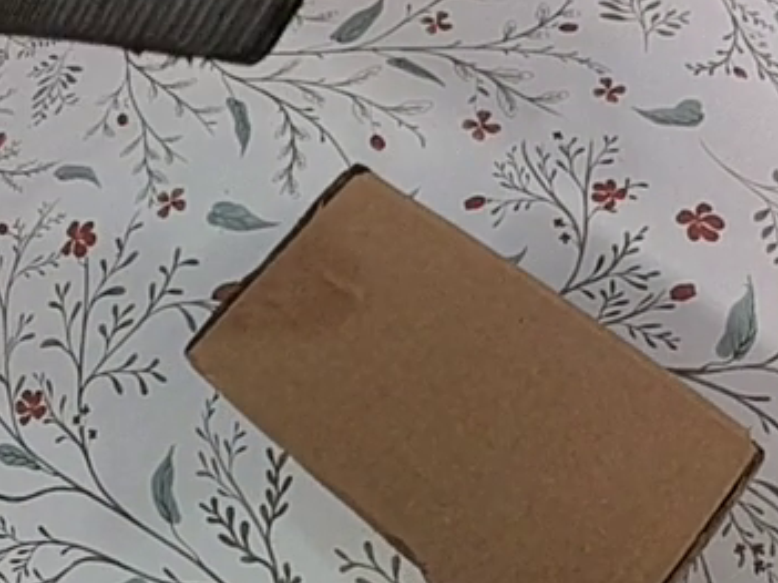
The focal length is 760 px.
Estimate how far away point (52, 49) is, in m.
0.370
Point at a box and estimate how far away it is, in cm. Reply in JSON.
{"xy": [535, 462], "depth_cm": 13.9}
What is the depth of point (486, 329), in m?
0.150
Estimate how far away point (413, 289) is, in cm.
15.7
